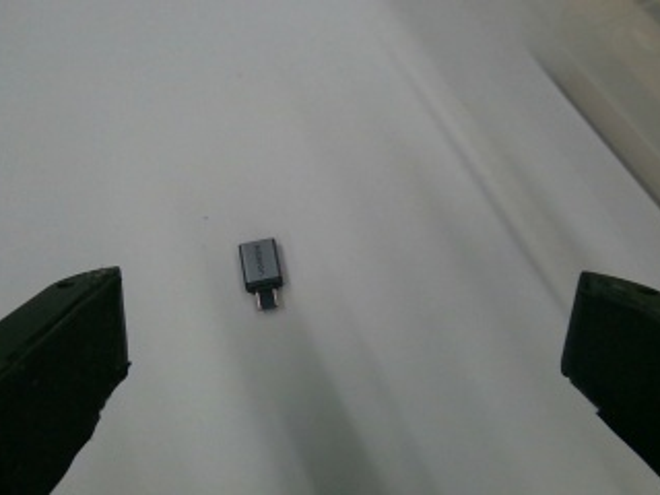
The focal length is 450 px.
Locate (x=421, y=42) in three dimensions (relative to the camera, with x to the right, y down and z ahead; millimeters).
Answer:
(43, -98, 217)

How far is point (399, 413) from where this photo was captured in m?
0.159

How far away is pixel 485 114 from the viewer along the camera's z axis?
20.4 cm

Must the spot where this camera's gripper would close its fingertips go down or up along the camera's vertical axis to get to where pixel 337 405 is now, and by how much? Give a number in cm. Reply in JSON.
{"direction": "down", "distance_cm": 4.9}

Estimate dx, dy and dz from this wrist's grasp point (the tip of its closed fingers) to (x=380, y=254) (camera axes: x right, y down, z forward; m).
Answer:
(0.019, -0.004, 0.067)

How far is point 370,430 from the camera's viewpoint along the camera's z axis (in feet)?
0.515

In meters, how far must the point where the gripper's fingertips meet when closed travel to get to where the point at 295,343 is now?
0.062

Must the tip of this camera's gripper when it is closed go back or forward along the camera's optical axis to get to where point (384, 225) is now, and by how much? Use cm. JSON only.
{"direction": "forward", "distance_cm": 7.1}

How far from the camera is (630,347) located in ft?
0.262

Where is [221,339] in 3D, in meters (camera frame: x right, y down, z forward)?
(-0.041, 0.034, 0.165)

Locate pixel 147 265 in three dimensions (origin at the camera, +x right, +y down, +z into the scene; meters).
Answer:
(-0.073, 0.007, 0.174)

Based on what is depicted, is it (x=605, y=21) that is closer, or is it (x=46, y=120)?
(x=46, y=120)

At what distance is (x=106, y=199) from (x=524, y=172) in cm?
17.7

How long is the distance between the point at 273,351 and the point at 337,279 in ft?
0.120

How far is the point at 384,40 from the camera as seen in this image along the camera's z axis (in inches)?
8.53

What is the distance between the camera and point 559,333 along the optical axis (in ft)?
0.562

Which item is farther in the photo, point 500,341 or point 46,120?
point 46,120

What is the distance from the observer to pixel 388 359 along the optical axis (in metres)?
0.166

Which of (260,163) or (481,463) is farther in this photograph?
(260,163)

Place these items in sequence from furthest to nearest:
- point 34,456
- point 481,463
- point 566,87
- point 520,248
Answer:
point 566,87, point 520,248, point 481,463, point 34,456

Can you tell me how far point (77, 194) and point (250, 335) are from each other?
0.097 metres

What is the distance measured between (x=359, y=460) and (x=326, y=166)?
0.377 feet

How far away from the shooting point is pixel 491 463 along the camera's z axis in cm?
15.5

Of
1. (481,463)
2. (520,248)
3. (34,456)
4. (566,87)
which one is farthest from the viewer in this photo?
(566,87)

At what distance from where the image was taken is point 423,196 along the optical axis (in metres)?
0.189

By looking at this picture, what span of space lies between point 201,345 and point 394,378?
7.2cm

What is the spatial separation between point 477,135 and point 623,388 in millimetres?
140
